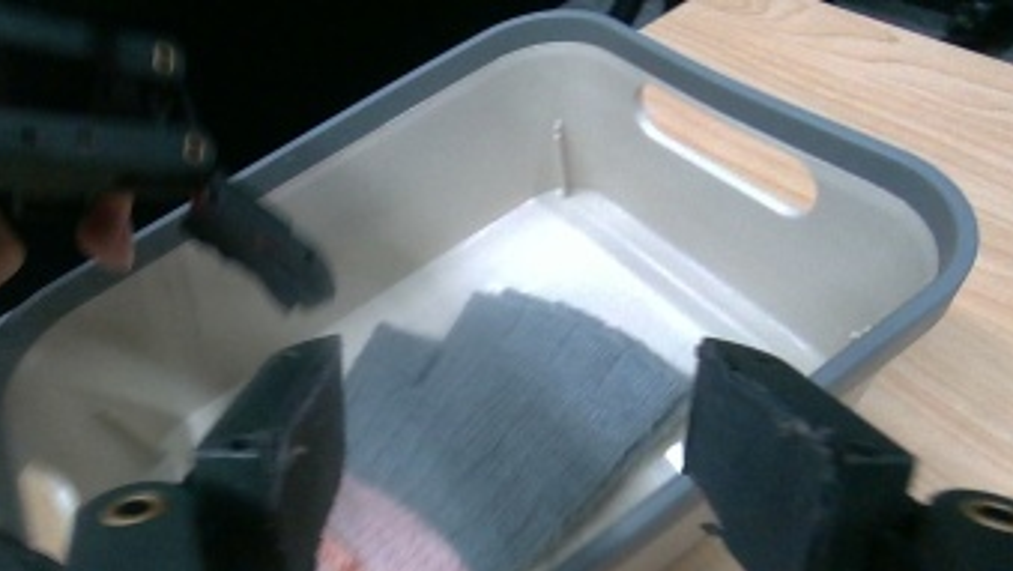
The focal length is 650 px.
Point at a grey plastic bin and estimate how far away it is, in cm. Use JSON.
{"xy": [494, 177], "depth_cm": 30.5}
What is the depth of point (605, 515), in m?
0.216
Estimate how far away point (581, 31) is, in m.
0.260
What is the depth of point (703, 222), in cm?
26.0
